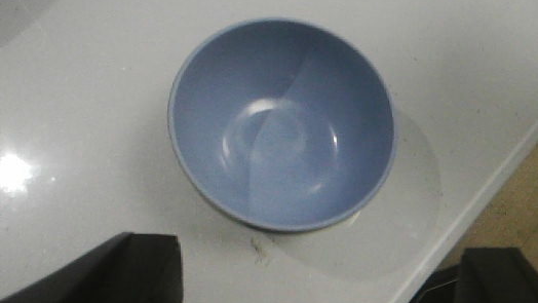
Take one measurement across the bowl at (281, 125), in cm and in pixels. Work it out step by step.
Physical span ≈ 13.4 cm
Opposite edges: (168, 125), (393, 125)
Apparent span = 393 − 168 = 225 px
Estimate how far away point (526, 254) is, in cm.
120.8
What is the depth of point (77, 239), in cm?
33.7
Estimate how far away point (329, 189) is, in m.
0.335
